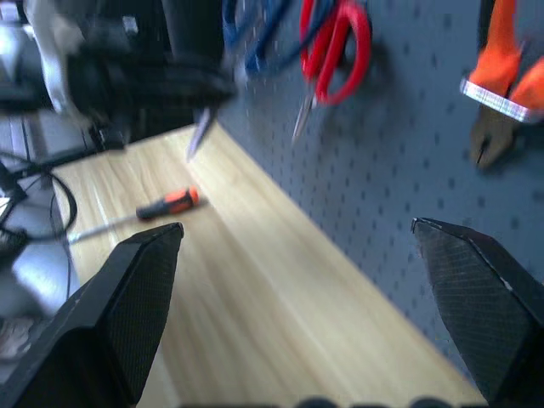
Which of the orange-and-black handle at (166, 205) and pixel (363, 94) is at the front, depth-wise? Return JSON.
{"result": "pixel (363, 94)"}
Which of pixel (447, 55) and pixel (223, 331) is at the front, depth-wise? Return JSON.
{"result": "pixel (447, 55)"}
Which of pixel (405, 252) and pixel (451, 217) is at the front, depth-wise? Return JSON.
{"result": "pixel (451, 217)"}
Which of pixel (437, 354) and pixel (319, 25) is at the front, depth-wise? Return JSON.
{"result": "pixel (319, 25)"}
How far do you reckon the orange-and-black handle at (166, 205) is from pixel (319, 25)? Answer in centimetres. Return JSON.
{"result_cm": 31.3}
